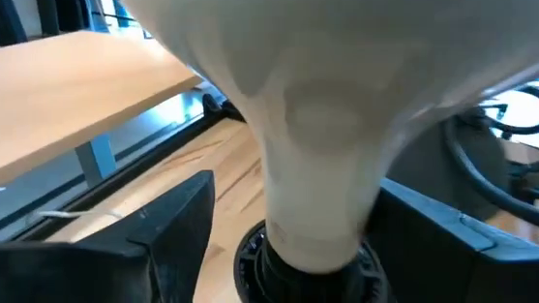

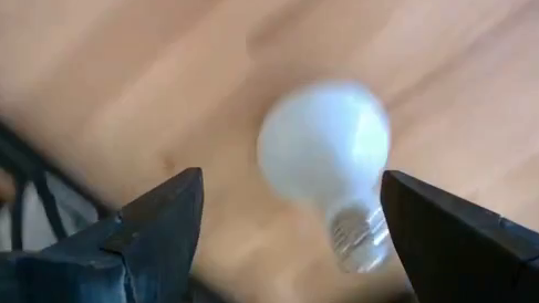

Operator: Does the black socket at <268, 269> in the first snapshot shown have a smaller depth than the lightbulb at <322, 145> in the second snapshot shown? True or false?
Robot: True
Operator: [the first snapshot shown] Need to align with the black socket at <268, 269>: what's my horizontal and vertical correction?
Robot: Left by 0.2 inches, down by 1.0 inches
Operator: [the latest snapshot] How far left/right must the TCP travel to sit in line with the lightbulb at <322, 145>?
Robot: Right by 1.6 inches
